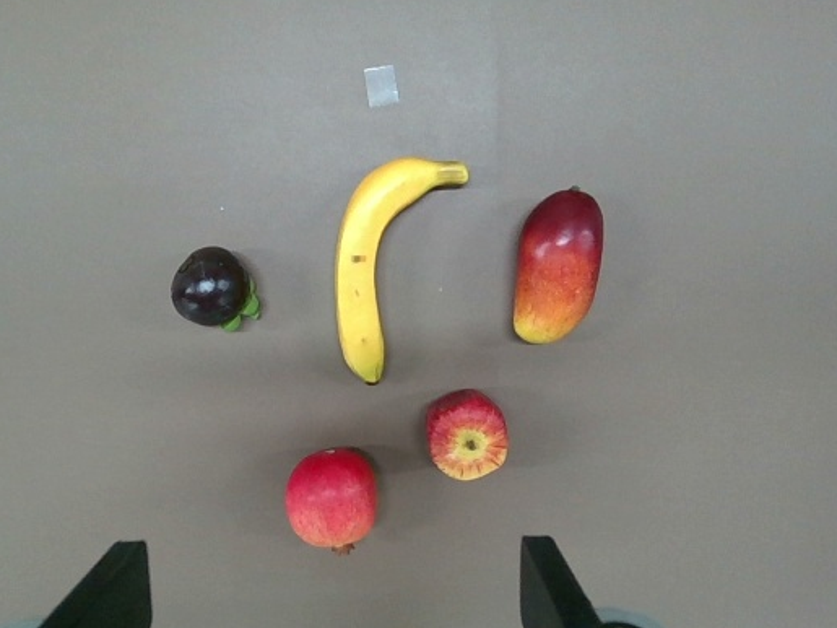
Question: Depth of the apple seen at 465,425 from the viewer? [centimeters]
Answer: about 48.3 cm

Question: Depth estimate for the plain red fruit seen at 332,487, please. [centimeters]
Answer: about 49.0 cm

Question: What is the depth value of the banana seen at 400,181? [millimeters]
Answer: about 479 mm

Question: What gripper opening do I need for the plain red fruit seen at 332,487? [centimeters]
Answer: about 7.2 cm

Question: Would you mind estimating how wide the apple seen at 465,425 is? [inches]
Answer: about 2.4 in

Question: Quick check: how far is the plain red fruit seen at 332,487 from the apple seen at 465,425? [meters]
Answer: about 0.114 m

